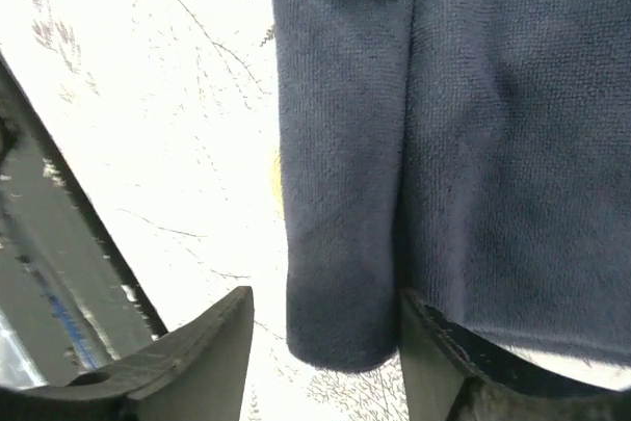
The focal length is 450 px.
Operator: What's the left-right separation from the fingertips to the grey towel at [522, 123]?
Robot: Right: 5.8 centimeters.
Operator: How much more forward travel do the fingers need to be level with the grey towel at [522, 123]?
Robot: 2.9 centimeters.
